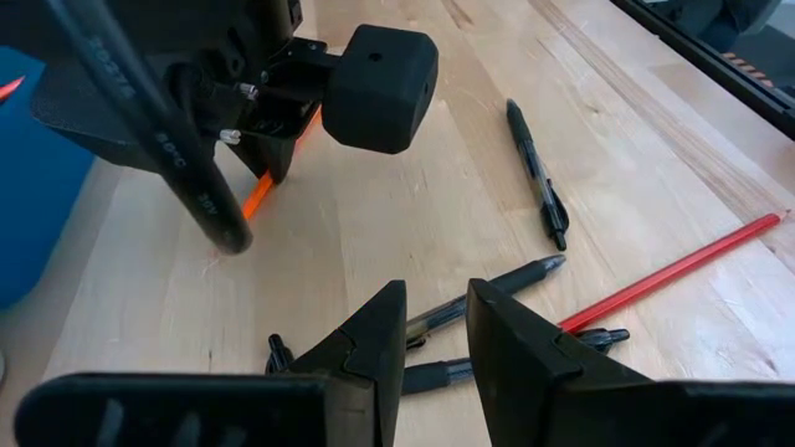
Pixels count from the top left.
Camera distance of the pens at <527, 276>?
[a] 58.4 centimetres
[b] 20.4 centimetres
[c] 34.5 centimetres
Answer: [b] 20.4 centimetres
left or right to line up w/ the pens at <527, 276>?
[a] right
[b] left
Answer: [a] right
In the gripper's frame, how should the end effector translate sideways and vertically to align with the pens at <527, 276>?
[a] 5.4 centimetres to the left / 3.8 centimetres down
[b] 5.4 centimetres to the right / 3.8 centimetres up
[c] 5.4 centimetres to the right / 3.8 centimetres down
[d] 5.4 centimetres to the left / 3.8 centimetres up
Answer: [c] 5.4 centimetres to the right / 3.8 centimetres down
